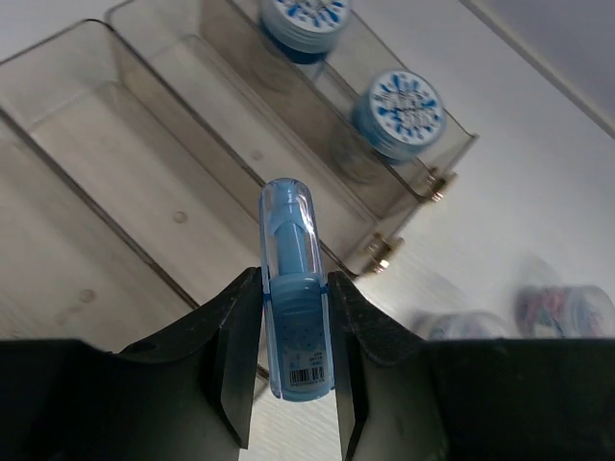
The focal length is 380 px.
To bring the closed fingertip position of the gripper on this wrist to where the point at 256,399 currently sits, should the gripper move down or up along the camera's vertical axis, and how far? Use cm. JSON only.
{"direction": "down", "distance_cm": 9.6}

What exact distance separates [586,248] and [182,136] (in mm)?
418

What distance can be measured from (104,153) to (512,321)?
1.208 ft

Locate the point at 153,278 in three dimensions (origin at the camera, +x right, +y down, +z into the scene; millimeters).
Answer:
(-107, 29, 256)

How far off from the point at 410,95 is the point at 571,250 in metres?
0.260

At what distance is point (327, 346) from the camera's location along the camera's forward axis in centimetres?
13.1

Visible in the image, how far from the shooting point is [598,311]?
31.1 cm

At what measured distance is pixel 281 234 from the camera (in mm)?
139

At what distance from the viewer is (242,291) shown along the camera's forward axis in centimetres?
11.5

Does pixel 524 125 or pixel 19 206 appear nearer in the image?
pixel 19 206

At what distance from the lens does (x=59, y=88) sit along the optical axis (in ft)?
0.843

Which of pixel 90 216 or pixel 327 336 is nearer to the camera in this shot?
pixel 327 336

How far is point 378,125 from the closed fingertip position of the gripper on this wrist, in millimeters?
154

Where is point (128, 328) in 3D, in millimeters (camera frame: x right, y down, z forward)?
(-119, 61, 244)

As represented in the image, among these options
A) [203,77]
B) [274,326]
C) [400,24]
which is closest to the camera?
[274,326]

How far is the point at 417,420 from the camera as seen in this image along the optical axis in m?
0.030

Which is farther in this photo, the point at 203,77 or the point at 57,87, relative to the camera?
the point at 203,77

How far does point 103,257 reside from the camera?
0.249 m

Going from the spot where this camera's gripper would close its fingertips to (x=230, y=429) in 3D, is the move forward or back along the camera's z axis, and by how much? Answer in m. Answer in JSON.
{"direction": "back", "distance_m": 0.069}

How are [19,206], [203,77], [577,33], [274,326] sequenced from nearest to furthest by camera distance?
[274,326]
[19,206]
[203,77]
[577,33]

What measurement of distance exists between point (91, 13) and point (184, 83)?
8.5cm

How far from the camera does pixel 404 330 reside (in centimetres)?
8.4

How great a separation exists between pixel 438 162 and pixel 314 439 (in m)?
0.219

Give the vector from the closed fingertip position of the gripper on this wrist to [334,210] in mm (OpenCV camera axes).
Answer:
(26, -37, 162)

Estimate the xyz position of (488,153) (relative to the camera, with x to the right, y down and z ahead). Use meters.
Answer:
(0.184, -0.085, 0.385)

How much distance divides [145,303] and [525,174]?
0.384 meters

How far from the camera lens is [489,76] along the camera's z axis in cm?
41.5
